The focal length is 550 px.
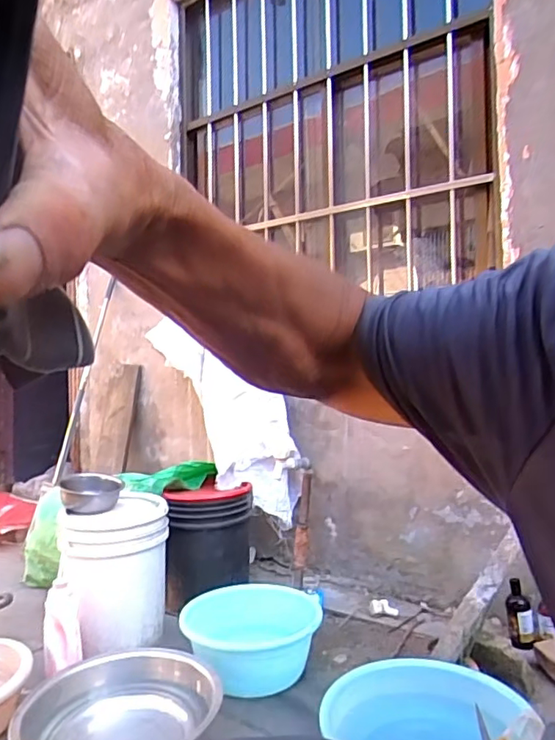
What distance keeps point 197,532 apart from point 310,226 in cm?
115.4

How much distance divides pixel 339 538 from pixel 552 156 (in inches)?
52.07

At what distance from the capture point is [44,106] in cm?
14.4

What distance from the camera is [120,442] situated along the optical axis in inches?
101.12

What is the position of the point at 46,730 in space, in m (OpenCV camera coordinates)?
(-0.449, 0.700, 1.062)

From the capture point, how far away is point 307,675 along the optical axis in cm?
135.7

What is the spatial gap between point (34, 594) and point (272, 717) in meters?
1.068

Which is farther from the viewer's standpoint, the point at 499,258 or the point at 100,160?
the point at 499,258

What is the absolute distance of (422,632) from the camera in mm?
1504

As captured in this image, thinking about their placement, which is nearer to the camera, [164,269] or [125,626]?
[164,269]

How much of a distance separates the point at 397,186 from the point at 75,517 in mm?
1416

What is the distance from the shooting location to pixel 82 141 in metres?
0.152

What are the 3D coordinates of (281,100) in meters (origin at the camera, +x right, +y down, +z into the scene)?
(0.016, -1.034, 2.099)

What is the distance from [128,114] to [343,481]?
6.089ft

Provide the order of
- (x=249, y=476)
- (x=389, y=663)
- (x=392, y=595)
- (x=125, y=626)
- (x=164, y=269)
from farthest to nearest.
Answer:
1. (x=249, y=476)
2. (x=392, y=595)
3. (x=125, y=626)
4. (x=389, y=663)
5. (x=164, y=269)

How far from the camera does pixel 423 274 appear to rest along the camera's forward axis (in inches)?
75.36

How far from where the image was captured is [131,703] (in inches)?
46.85

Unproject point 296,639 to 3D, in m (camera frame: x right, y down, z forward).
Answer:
(0.043, 0.616, 1.249)

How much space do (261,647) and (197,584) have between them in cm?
53.2

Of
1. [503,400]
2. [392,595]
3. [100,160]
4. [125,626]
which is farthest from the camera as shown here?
[392,595]

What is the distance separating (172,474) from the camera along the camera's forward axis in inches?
70.21

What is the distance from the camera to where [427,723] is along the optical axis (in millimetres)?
1044
